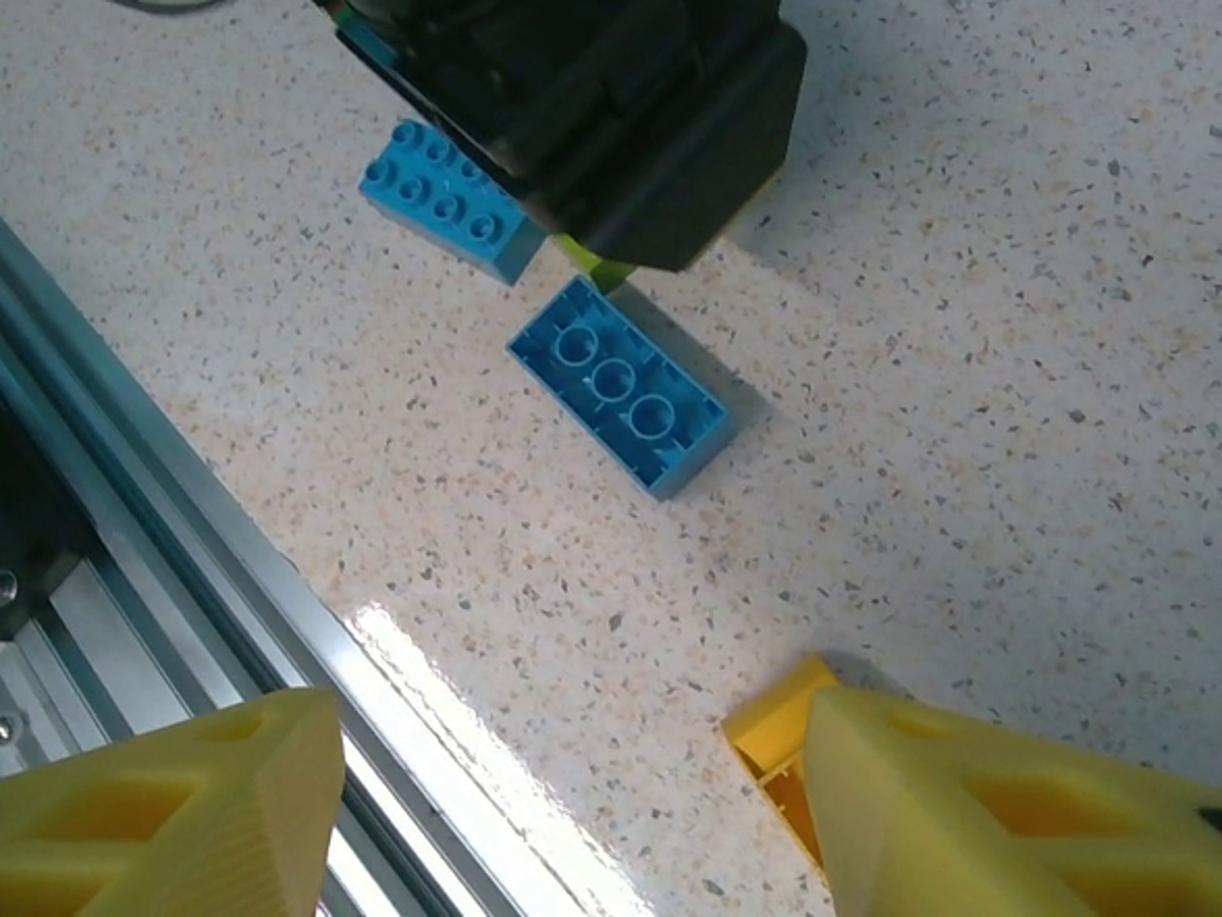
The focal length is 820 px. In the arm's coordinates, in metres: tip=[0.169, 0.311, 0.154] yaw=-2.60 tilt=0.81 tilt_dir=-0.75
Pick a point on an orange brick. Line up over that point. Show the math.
Orange brick: at (782, 735)
Where the gripper would land: (718, 702)
Offset right in the picture ≈ 0.018 m
Offset up in the picture ≈ -0.007 m
Picture right, in the arm's axes = (cos(yaw), sin(yaw)) = (cos(-2.60), sin(-2.60)) = (-0.857, -0.516)
Picture up, in the arm's axes = (-sin(yaw), cos(yaw)) = (0.516, -0.857)
Move = offset right · picture right + offset up · picture up = 0.018 · (-0.857, -0.516) + (-0.007) · (0.516, -0.857) = (-0.019, -0.003) m
New position = tip + move = (0.169, 0.311) + (-0.019, -0.003) = (0.150, 0.308) m
Length of the move = √((-0.019)² + (-0.003)²) = 0.019 m
Lined up before the move (within 0.02 m)? 0.019 < 0.02, so yes
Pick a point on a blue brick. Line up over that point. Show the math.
Blue brick: at (620, 387)
Where the gripper would land: (718, 702)
Offset right in the picture ≈ -0.020 m
Offset up in the picture ≈ 0.088 m
Picture right, in the arm's axes = (cos(yaw), sin(yaw)) = (cos(-2.60), sin(-2.60)) = (-0.857, -0.516)
Picture up, in the arm's axes = (-sin(yaw), cos(yaw)) = (0.516, -0.857)
Move = offset right · picture right + offset up · picture up = -0.020 · (-0.857, -0.516) + 0.088 · (0.516, -0.857) = (0.063, -0.065) m
New position = tip + move = (0.169, 0.311) + (0.063, -0.065) = (0.232, 0.246) m
Length of the move = √(0.063² + (-0.065)²) = 0.091 m
Lined up before the move (within 0.02 m)? 0.091 ≥ 0.02, so no
